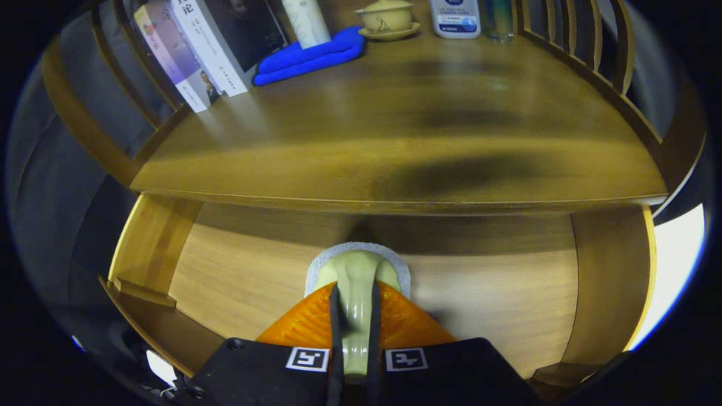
the countertop at <399, 134> to the drawer at <237, 276> dist	22.7 cm
further back: the lidded cup at <388, 15> or point <473, 325>	the lidded cup at <388, 15>
range to the drawer at <237, 276>	22.7 cm
closer to viewer the countertop at <399, 134> vs the blue cloth at <310, 58>	the countertop
the blue cloth at <310, 58> / the lidded cup at <388, 15> distance	11.7 cm
range to point <342, 69>	21.6 cm
point <408, 194> range from camera	11.1 cm
range offset point <551, 268> behind point <529, 181>	6.1 cm
